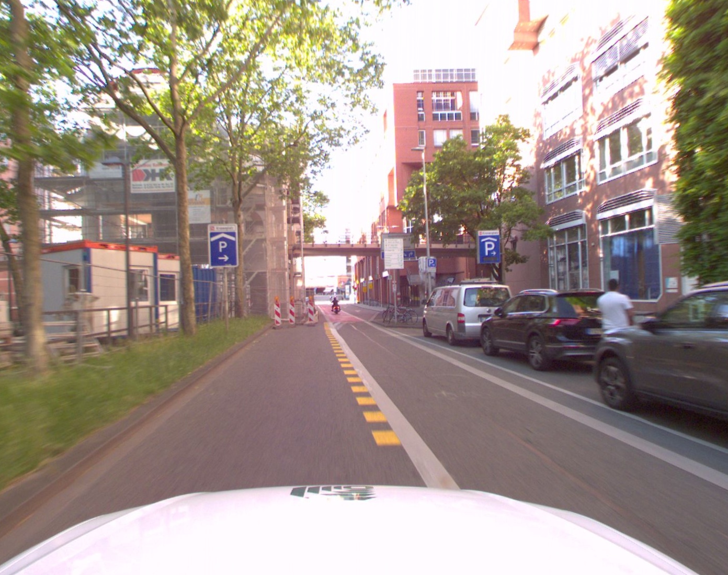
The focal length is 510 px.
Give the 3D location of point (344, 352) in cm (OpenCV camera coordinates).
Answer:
(-59, 176, 1385)

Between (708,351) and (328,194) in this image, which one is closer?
(708,351)

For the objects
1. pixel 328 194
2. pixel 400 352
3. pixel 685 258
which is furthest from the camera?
pixel 328 194

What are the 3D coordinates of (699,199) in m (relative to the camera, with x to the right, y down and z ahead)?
(9.53, -2.49, 15.43)

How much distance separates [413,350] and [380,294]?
5434 cm

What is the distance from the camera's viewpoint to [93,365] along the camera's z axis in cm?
818

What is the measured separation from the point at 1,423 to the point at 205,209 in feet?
91.7

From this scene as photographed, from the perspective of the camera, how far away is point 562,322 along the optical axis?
1003cm

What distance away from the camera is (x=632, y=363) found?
6.68 meters

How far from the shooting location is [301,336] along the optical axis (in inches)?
779

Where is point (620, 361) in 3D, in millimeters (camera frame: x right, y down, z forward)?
(3303, 955, 6901)

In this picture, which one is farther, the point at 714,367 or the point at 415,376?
the point at 415,376

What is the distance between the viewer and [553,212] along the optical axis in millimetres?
28123

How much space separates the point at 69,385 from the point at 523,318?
8.74 m

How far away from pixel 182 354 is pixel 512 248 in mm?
22989

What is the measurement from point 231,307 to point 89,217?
12328mm

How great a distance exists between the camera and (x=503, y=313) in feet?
40.3

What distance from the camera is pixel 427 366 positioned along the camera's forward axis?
1126cm

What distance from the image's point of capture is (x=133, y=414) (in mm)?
6143

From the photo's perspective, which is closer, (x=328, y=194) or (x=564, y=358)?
(x=564, y=358)

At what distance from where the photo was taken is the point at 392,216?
188 feet

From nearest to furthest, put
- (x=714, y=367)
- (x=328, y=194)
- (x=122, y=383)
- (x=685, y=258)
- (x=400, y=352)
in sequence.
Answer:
(x=714, y=367), (x=122, y=383), (x=400, y=352), (x=685, y=258), (x=328, y=194)

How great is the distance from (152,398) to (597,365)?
20.7ft
